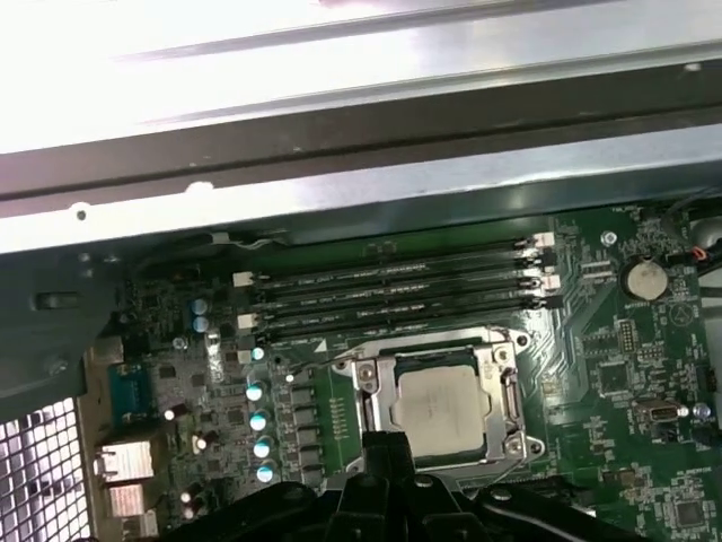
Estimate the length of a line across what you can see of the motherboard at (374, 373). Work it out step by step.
Real size: about 30.5 cm
Edges: (109, 373), (713, 373)
Apparent size = 713 - 109 = 604 px
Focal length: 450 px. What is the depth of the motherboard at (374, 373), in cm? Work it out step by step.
Distance from the camera = focal length * real size / apparent size = 450 * 30.5 / 604 = 22.7 cm
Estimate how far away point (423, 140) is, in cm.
8.2
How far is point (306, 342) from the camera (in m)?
0.232
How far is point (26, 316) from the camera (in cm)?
14.0
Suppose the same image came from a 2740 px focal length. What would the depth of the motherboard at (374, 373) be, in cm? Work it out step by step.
Distance from the camera = focal length * real size / apparent size = 2740 * 30.5 / 604 = 138.4 cm
